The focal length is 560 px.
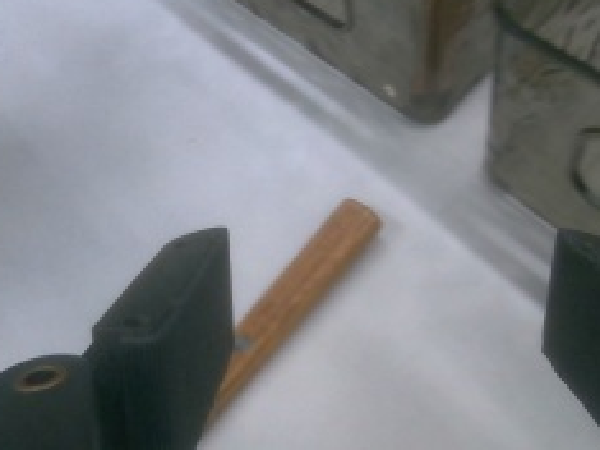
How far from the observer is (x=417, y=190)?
202mm

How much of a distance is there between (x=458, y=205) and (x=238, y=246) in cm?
8.2

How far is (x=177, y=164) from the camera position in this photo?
0.232 meters

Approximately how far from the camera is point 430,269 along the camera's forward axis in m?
0.188

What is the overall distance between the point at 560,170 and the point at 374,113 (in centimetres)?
8.6

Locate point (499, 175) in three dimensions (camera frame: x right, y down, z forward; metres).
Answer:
(0.069, -0.017, 0.188)

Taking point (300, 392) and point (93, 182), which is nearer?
point (300, 392)

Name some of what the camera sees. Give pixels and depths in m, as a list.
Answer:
- handle (302, 277): 0.184 m

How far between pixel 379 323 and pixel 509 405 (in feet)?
0.155

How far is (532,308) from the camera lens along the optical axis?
17.4 cm

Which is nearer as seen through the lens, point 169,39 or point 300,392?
point 300,392

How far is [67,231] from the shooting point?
229mm

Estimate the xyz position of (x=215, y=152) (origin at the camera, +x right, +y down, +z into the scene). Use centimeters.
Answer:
(-3.4, -3.0, 23.1)

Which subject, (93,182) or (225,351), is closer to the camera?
(225,351)

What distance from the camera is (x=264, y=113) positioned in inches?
9.22

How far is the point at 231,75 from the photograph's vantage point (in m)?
0.248

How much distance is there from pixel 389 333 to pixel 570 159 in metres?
0.078

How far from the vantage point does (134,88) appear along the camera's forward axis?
0.256 meters
